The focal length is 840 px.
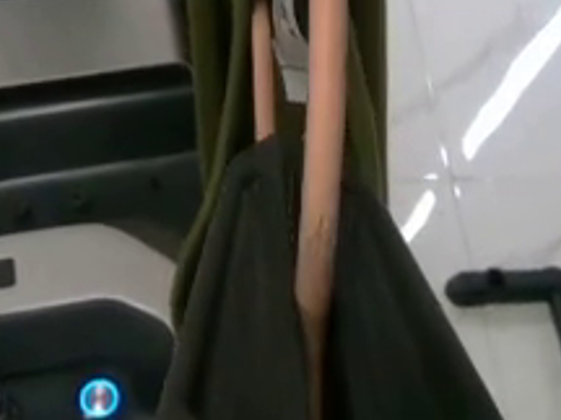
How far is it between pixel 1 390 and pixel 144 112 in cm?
13.5

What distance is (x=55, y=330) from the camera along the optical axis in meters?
0.329

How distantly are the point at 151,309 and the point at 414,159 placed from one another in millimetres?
903

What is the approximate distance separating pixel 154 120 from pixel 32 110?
53 millimetres

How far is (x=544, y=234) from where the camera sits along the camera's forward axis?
1172 millimetres

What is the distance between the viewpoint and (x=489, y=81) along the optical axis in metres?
1.275

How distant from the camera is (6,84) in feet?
1.159

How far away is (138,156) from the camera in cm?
37.2

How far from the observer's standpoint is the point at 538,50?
1315 millimetres

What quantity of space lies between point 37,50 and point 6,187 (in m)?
0.062

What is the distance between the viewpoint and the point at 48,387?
330mm

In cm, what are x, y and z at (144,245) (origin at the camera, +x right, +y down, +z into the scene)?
(-5.6, 1.4, 34.1)

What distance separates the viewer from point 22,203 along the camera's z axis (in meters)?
0.358

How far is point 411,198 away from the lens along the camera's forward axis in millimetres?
1170

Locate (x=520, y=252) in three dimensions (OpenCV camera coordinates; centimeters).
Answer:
(32.1, 5.7, 115.4)

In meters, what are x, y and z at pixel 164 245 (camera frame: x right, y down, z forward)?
(-0.049, 0.014, 0.350)

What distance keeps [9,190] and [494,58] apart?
1058 millimetres
